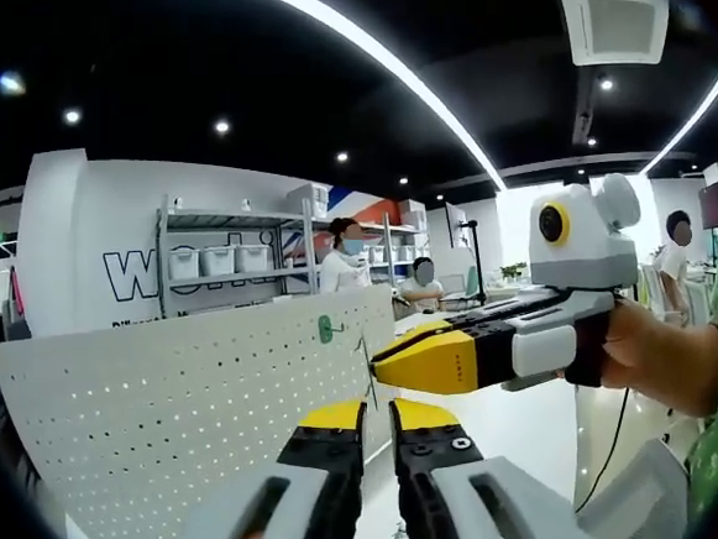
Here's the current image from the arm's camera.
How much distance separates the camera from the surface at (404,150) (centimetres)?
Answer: Approximately 372 cm.
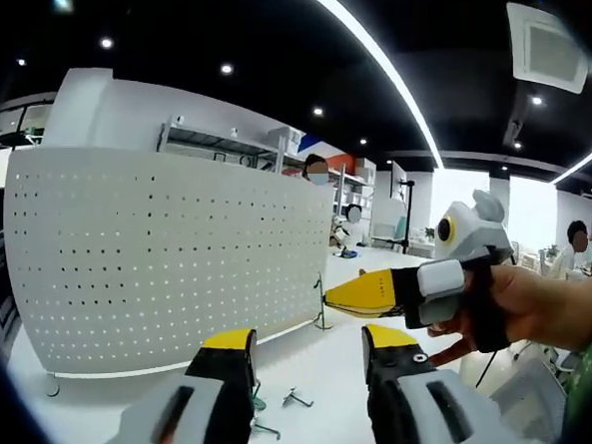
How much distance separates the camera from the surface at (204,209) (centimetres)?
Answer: Approximately 31 cm.
